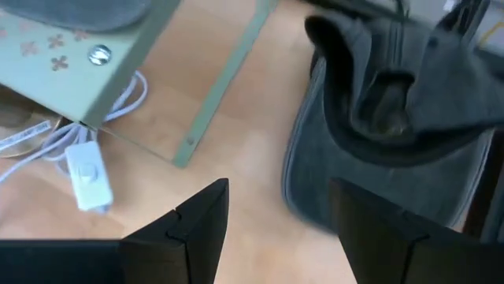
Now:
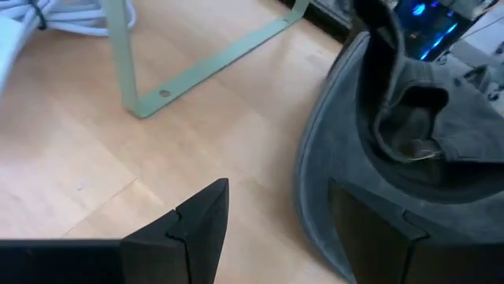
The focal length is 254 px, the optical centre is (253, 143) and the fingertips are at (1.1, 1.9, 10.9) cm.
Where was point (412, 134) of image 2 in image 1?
[388, 108]
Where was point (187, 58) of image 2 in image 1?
[195, 101]
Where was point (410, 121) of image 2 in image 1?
[385, 97]
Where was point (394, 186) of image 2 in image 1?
[369, 163]
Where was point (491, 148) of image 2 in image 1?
[455, 112]
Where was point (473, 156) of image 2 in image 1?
[438, 124]
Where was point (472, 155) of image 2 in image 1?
[437, 122]
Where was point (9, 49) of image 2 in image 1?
[100, 164]
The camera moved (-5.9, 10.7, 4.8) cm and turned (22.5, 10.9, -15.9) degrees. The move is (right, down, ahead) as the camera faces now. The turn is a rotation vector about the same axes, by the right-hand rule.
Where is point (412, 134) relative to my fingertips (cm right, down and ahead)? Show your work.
In image 1: (388, 108)
Lens distortion: small
Without the rotation = (388, 108) rotated by (-22.5, -10.9, 15.9) degrees = (327, 239)
Parallax in y = 239 - 134 = 105 px
Pixels from centre = 239 - 143 = 96 px
Depth = (focal length · move down - pixels from centre · move ahead) / parallax = (254 · 10.7 - 96 · 4.8) / 105 = (2717.8 - 460.8) / 105 = 2257 / 105 = 21.5 cm
Right of the camera = (x - centre x) · depth / focal length = (412 - 253) · 21.5 / 254 = 13.5 cm
Down from the camera = (y - centre y) · depth / focal length = (134 - 143) · 21.5 / 254 = -0.8 cm
Offset = (right, down, depth) - fingertips = (13.5, -0.8, 21.5) - (1.1, 1.9, 10.9) = (12.4, -2.7, 10.6) cm
Is that point where the fingertips would close? no
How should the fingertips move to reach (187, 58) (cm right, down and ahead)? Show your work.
In image 1: (195, 101)
Lens distortion: small
Without the rotation = (195, 101) rotated by (-22.5, -10.9, 15.9) degrees = (142, 179)
Parallax in y = 179 - 58 = 121 px
Pixels from centre = 179 - 143 = 36 px
Depth = (focal length · move down - pixels from centre · move ahead) / parallax = (254 · 10.7 - 36 · 4.8) / 121 = (2717.8 - 172.8) / 121 = 2545 / 121 = 21.0 cm
Right of the camera = (x - centre x) · depth / focal length = (187 - 253) · 21.0 / 254 = -5.5 cm
Down from the camera = (y - centre y) · depth / focal length = (58 - 143) · 21.0 / 254 = -7.0 cm
Offset = (right, down, depth) - fingertips = (-5.5, -7.0, 21.0) - (1.1, 1.9, 10.9) = (-6.6, -8.9, 10.1) cm
Is that point where the fingertips would close? no
